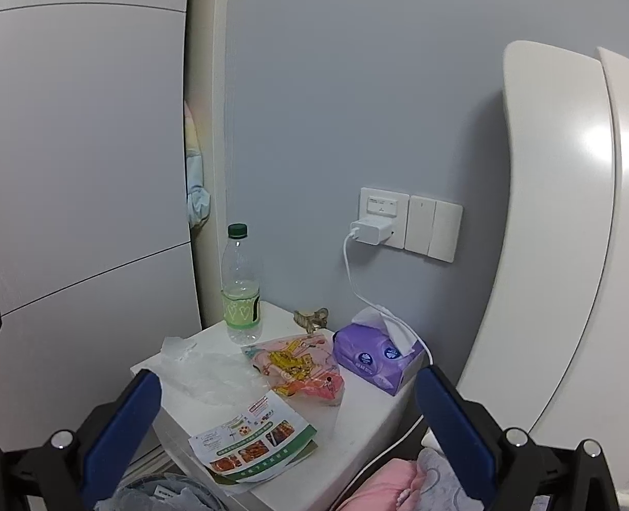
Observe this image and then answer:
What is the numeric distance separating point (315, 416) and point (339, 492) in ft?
0.394

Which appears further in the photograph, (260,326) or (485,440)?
(260,326)

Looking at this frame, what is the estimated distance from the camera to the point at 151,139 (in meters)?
0.537

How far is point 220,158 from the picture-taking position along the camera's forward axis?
647mm

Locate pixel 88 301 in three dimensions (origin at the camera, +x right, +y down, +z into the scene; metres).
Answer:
(-0.435, 0.080, 0.486)

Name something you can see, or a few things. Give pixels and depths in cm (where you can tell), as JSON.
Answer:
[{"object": "nightstand", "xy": [361, 440], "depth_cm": 36.5}, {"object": "curved white headboard", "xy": [571, 254]}, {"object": "charger", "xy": [370, 232], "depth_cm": 44.9}, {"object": "crumpled clear bag", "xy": [207, 375]}, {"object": "leaflet", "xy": [253, 441], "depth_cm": 34.8}, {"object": "purple tissue pack", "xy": [376, 360], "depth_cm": 45.1}]

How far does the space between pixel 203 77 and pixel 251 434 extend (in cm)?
68.1

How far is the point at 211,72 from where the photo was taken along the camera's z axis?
0.560m

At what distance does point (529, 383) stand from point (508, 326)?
2.94 inches

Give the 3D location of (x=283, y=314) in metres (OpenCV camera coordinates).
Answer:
(-0.065, 0.125, 0.655)

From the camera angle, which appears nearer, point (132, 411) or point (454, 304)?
point (132, 411)

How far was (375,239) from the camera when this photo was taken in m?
0.448

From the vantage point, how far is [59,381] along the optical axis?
16.99 inches

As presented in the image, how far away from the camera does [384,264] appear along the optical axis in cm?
51.7

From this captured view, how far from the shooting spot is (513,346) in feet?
0.871

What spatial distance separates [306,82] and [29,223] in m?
0.538

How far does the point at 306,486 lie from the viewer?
294 mm

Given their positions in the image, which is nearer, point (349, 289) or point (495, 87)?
point (495, 87)
